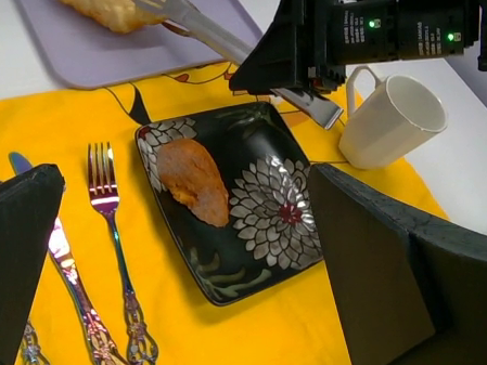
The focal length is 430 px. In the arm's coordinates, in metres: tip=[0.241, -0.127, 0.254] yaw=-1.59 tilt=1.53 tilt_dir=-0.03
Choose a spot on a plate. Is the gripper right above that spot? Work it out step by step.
Plate: pixel (267, 244)
Where the gripper would land: (87, 320)
Gap right in the picture ≈ 0.165 m
Gap up in the picture ≈ 0.081 m
Picture right, in the arm's axes = (cos(yaw), sin(yaw)) = (cos(-1.59), sin(-1.59)) = (-0.019, -1.000)
Picture up, in the arm's axes = (-sin(yaw), cos(yaw)) = (1.000, -0.019)
Move = gap right × picture right + gap up × picture up = 0.165 × (-0.019, -1.000) + 0.081 × (1.000, -0.019) = (0.078, -0.167) m
Target = tip + move = (0.241, -0.127) + (0.078, -0.167) = (0.319, -0.294) m
Length of the move = √(0.078² + (-0.167)²) = 0.184 m
Lined up (within 0.02 m)? 0.184 ≥ 0.02, so no
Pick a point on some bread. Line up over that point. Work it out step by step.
Bread: pixel (188, 170)
Where the gripper would land: (87, 320)
Gap right in the picture ≈ 0.074 m
Gap up in the picture ≈ 0.137 m
Picture right, in the arm's axes = (cos(yaw), sin(yaw)) = (cos(-1.59), sin(-1.59)) = (-0.019, -1.000)
Picture up, in the arm's axes = (-sin(yaw), cos(yaw)) = (1.000, -0.019)
Move = gap right × picture right + gap up × picture up = 0.074 × (-0.019, -1.000) + 0.137 × (1.000, -0.019) = (0.136, -0.077) m
Target = tip + move = (0.241, -0.127) + (0.136, -0.077) = (0.377, -0.204) m
Length of the move = √(0.136² + (-0.077)²) = 0.156 m
Already lined up (within 0.02 m)? 0.156 ≥ 0.02, so no
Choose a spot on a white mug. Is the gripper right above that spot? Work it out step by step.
White mug: pixel (407, 107)
Where the gripper would land: (87, 320)
Gap right in the picture ≈ 0.329 m
Gap up in the picture ≈ 0.241 m
Picture right, in the arm's axes = (cos(yaw), sin(yaw)) = (cos(-1.59), sin(-1.59)) = (-0.019, -1.000)
Picture up, in the arm's axes = (-sin(yaw), cos(yaw)) = (1.000, -0.019)
Move = gap right × picture right + gap up × picture up = 0.329 × (-0.019, -1.000) + 0.241 × (1.000, -0.019) = (0.235, -0.334) m
Target = tip + move = (0.241, -0.127) + (0.235, -0.334) = (0.476, -0.461) m
Length of the move = √(0.235² + (-0.334)²) = 0.408 m
Lined up (within 0.02 m)? 0.408 ≥ 0.02, so no
